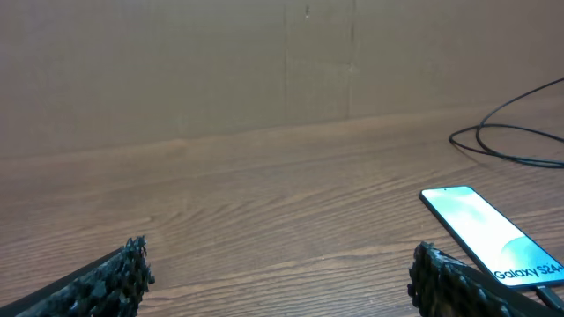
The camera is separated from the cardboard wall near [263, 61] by 22.4 in.
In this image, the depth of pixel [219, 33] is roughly 20.9 in.
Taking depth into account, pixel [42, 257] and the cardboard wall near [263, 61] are 18.1 in apart.
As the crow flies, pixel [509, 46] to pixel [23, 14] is 38.9 in.
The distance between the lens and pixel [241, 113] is 23.8 in.
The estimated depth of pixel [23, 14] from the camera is 18.1 in.
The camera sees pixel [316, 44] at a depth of 22.7 in.
